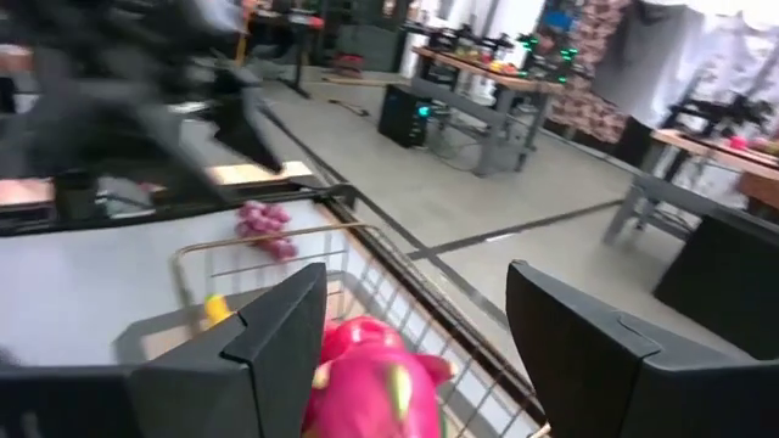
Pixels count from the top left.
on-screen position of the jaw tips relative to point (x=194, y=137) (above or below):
below
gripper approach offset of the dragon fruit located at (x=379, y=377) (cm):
11
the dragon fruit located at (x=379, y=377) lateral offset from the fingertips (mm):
left 16
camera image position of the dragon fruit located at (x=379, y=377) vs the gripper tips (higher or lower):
lower
